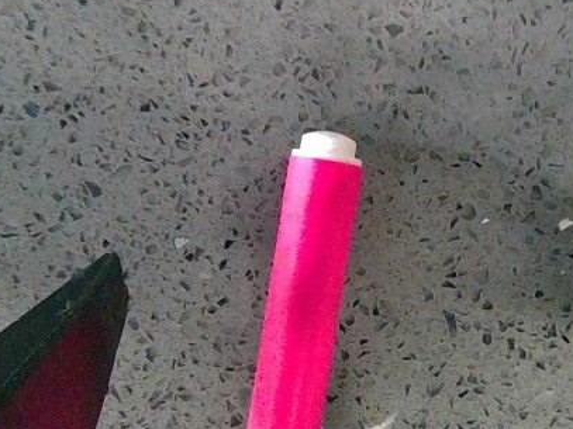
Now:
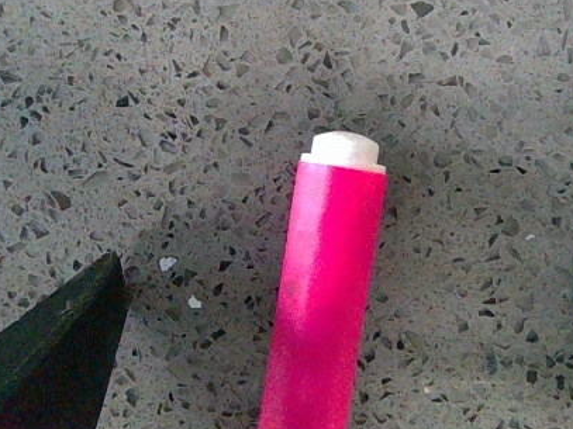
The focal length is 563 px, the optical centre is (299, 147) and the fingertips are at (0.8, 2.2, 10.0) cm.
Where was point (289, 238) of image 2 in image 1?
[281, 220]
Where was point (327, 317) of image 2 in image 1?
[311, 290]
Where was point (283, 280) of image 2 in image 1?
[275, 256]
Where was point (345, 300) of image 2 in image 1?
[327, 275]
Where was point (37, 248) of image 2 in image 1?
[73, 229]
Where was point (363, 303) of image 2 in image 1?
[343, 277]
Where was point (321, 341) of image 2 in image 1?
[306, 312]
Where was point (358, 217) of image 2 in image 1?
[338, 202]
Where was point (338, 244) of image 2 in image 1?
[321, 225]
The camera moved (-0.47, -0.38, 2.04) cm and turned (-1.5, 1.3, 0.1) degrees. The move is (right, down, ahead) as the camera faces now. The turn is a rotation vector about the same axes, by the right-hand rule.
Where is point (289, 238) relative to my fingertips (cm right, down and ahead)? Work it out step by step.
Match in image 1: (281, 220)
Lens distortion: small
With the camera's turn undone = (281, 220) rotated by (1.5, -1.3, -0.1) degrees = (268, 205)
Shift in y = 205 - 238 = -33 px
Pixels from centre = 205 - 147 = 58 px
Depth = (focal length · move down - pixels from centre · move ahead) / shift = (563 · (-0.38) - 58 · 2.04) / (-33) = (-213.94 - 118.32) / (-33) = -332.26 / (-33) = 10.1 cm
Right of the camera = (x - centre x) · depth / focal length = (289 - 299) · 10.1 / 563 = -0.2 cm
Down from the camera = (y - centre y) · depth / focal length = (238 - 147) · 10.1 / 563 = 1.6 cm
Offset = (right, down, depth) - fingertips = (-0.2, 1.6, 10.1) - (0.8, 2.2, 10.0) = (-1.0, -0.6, 0.1) cm
Between the fingers? yes
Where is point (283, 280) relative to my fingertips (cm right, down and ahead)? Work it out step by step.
Match in image 1: (275, 256)
Lens distortion: small
With the camera's turn undone = (275, 256) rotated by (1.5, -1.3, -0.1) degrees = (263, 241)
Shift in y = 241 - 280 = -39 px
Pixels from centre = 241 - 147 = 94 px
Depth = (focal length · move down - pixels from centre · move ahead) / shift = (563 · (-0.38) - 94 · 2.04) / (-39) = (-213.94 - 191.76) / (-39) = -405.7 / (-39) = 10.4 cm
Right of the camera = (x - centre x) · depth / focal length = (283 - 299) · 10.4 / 563 = -0.3 cm
Down from the camera = (y - centre y) · depth / focal length = (280 - 147) · 10.4 / 563 = 2.5 cm
Offset = (right, down, depth) - fingertips = (-0.3, 2.5, 10.4) - (0.8, 2.2, 10.0) = (-1.1, 0.3, 0.4) cm
Between the fingers? yes
